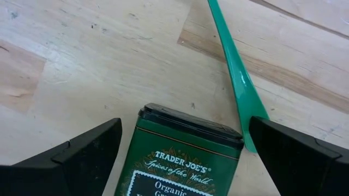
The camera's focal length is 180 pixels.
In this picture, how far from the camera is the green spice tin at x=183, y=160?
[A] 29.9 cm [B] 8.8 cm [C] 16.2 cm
[B]

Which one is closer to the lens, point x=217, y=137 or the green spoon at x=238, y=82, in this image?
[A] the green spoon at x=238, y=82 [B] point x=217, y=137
[B]

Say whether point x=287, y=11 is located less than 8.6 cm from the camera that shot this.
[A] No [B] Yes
[A]

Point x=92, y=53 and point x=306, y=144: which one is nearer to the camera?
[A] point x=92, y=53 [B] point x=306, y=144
[B]

